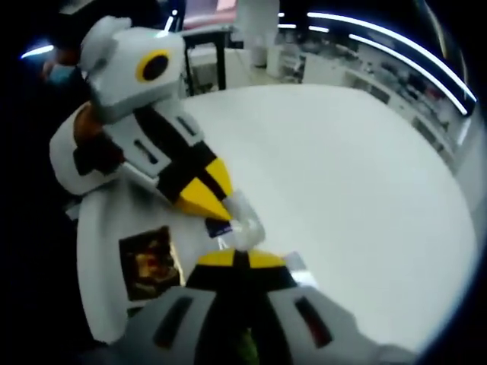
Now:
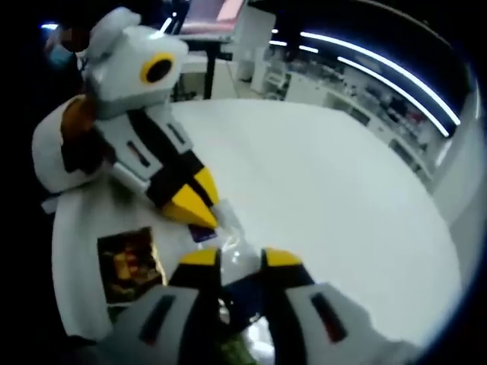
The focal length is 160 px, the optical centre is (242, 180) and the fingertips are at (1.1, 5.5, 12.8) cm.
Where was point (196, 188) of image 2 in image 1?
[207, 181]
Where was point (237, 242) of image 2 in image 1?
[254, 235]
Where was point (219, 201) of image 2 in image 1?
[233, 193]
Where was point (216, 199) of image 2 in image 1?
[230, 191]
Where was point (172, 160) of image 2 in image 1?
[181, 153]
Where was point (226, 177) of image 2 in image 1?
[240, 167]
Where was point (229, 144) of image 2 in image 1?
[243, 132]
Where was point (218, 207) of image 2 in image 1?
[232, 199]
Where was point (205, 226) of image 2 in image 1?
[219, 219]
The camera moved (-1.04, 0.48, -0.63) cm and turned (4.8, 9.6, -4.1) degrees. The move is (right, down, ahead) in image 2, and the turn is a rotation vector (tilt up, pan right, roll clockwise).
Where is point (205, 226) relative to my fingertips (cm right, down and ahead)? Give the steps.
In image 1: (219, 219)
Lens distortion: too large to triangulate
Depth by eye ≈ 13.7 cm
Right of the camera ≈ -3.4 cm
Down from the camera ≈ 4.1 cm
Offset = (right, down, depth) − fingertips = (-3.4, 4.1, 13.7) − (1.1, 5.5, 12.8) = (-4.5, -1.4, 0.9) cm
Between the fingers? maybe
